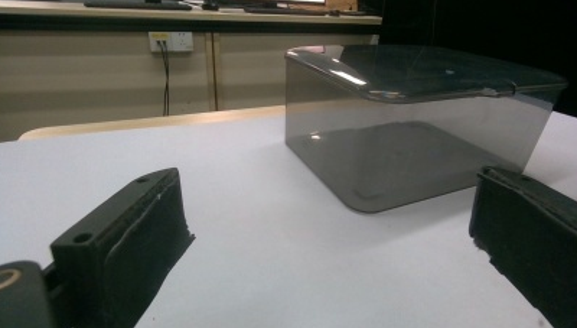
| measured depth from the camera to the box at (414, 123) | 22.2 centimeters |
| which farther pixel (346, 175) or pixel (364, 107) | Pixel (346, 175) |
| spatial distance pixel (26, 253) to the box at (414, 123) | 27.4 centimeters |
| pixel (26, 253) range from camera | 20.5 centimeters |
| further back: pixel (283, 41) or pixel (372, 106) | Pixel (283, 41) |
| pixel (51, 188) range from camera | 26.8 centimeters |
